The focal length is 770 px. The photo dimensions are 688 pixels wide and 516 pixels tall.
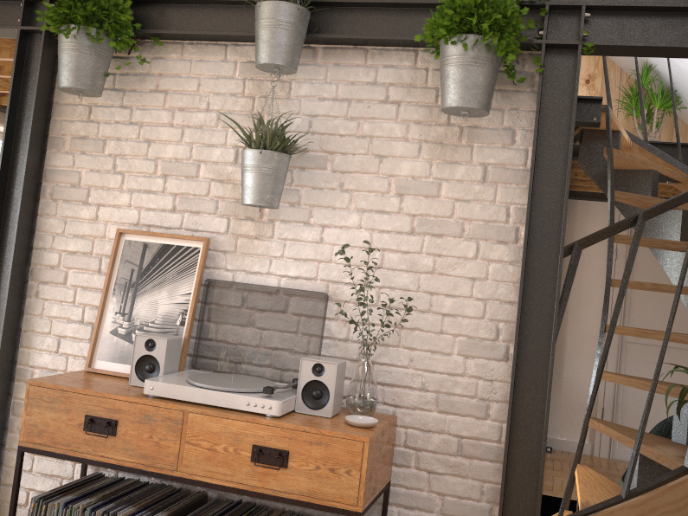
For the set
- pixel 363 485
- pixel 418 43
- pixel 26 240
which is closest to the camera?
pixel 363 485

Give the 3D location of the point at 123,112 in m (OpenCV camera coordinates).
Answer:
(-0.94, -0.62, 3.24)

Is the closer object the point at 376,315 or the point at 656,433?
the point at 376,315

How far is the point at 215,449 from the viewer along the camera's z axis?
2.57m

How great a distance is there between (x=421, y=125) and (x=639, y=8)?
2.85ft

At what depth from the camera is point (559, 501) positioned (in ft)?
18.0

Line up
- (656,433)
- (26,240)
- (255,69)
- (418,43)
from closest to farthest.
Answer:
1. (418,43)
2. (255,69)
3. (26,240)
4. (656,433)

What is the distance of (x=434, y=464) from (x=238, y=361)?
836 millimetres

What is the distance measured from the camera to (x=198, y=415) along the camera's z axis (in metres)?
2.59

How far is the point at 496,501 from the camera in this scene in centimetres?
277

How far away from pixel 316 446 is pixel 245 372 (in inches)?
24.5

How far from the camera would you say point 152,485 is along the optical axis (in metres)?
3.05

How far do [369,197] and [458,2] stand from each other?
2.63 ft

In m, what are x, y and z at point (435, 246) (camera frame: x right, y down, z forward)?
(0.34, -0.04, 2.86)

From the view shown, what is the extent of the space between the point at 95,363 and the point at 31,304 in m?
0.48

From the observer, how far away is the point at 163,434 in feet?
8.61

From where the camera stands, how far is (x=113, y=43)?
303 cm

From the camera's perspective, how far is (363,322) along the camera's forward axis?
2767mm

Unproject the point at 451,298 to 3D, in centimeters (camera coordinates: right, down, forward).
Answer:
(40, 15, 284)

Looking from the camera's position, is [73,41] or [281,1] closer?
[281,1]

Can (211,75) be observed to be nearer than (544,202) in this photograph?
No

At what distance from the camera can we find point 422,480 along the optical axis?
2.84 m

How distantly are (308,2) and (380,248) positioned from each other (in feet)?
3.19
